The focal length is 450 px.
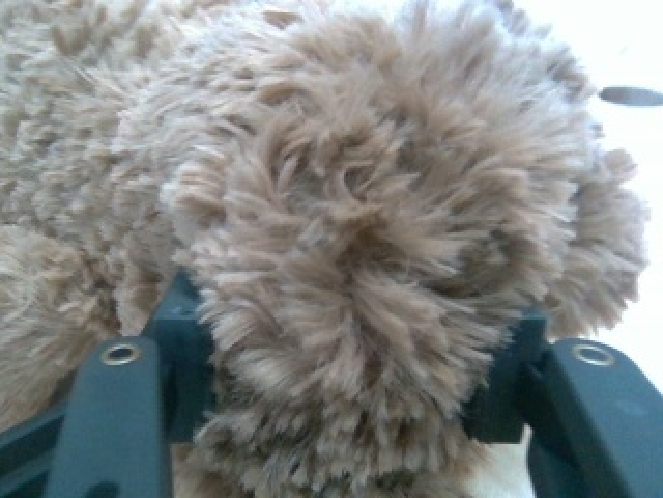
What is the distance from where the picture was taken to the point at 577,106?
7.9 centimetres

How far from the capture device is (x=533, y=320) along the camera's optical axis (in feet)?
0.239

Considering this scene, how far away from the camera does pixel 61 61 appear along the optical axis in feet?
0.387

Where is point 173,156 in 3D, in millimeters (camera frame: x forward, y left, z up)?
(79, 29, 17)

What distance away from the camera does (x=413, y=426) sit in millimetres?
73

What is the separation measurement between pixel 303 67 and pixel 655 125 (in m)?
0.320

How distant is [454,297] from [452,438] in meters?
0.024

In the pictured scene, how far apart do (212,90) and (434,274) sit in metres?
0.049

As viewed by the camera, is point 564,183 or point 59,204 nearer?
point 564,183

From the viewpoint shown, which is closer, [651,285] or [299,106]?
[299,106]

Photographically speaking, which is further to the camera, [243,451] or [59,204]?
[59,204]

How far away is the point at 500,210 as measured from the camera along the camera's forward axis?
0.071m

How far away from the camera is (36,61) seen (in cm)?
12.1

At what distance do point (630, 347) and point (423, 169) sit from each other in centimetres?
14.7

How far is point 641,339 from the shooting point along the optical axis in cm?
17.6

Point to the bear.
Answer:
[349,231]

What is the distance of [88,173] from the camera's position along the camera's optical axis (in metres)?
0.103

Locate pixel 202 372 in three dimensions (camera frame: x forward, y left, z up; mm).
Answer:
(72, 21, -20)
